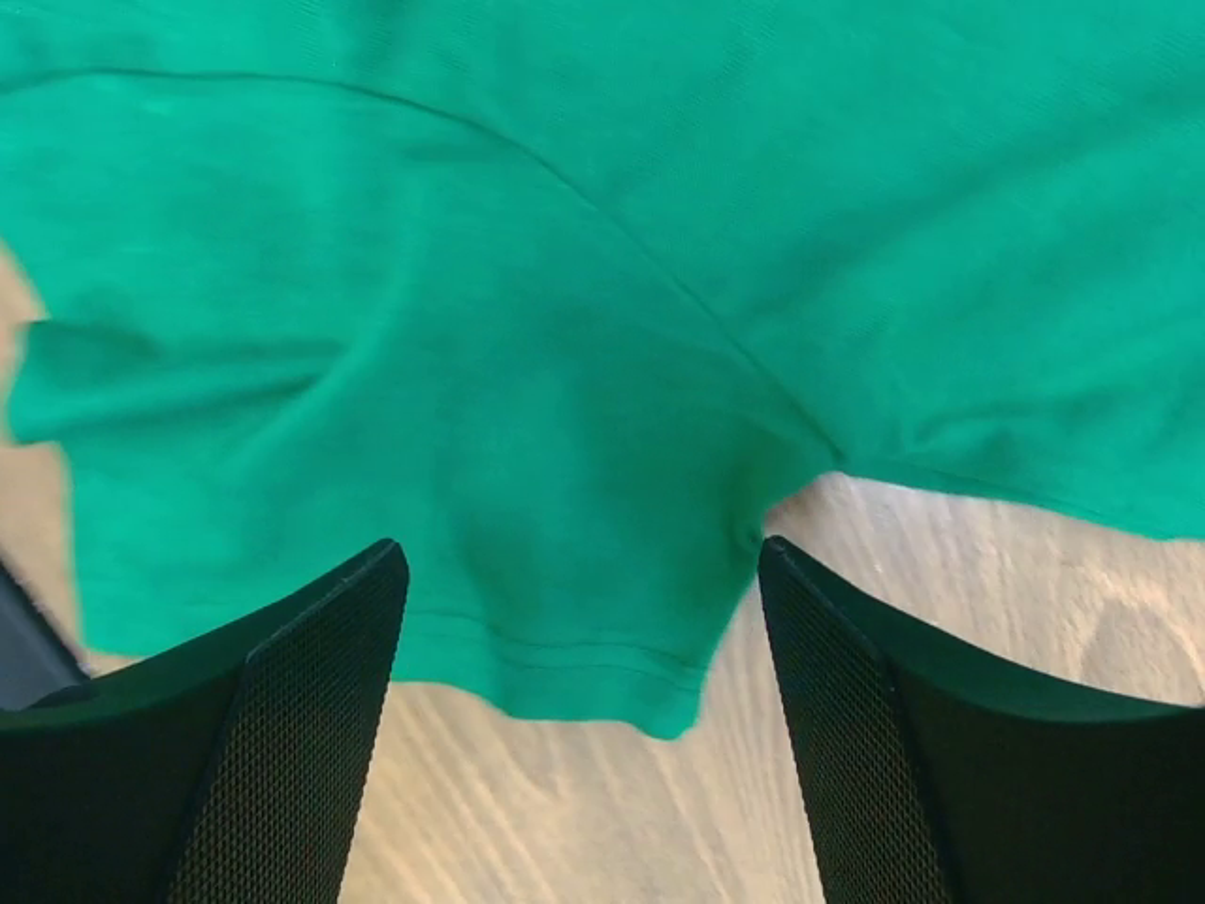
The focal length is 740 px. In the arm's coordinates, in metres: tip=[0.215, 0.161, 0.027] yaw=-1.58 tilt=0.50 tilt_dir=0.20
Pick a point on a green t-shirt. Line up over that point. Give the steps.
Green t-shirt: at (520, 290)
Going straight down, the gripper lands at: (588, 517)
Offset right in the image ≈ -0.012 m
Offset up in the image ≈ 0.050 m
Image right, in the arm's axes = (cos(yaw), sin(yaw)) = (cos(-1.58), sin(-1.58)) = (-0.009, -1.000)
Image up, in the arm's axes = (-sin(yaw), cos(yaw)) = (1.000, -0.009)
Move = offset right × image right + offset up × image up = -0.012 × (-0.009, -1.000) + 0.050 × (1.000, -0.009) = (0.050, 0.012) m
Goal = tip + move = (0.215, 0.161) + (0.050, 0.012) = (0.265, 0.173) m
Length of the move = √(0.050² + 0.012²) = 0.051 m
Lined up before moving (within 0.02 m)? 0.051 ≥ 0.02, so no
